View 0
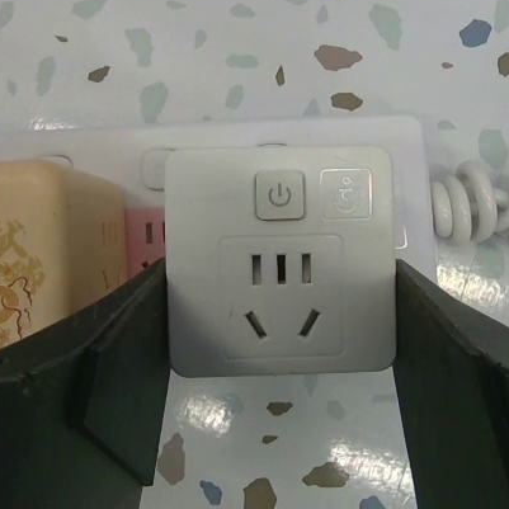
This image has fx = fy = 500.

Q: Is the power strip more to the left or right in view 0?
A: Left
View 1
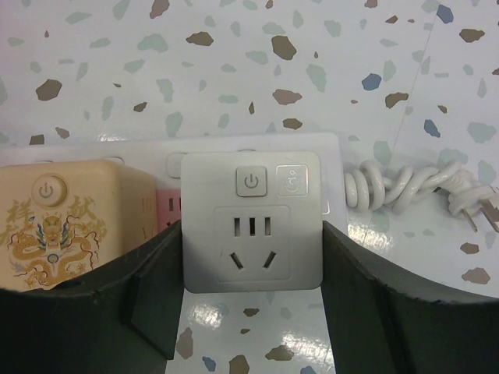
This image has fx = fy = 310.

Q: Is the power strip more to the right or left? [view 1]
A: Left
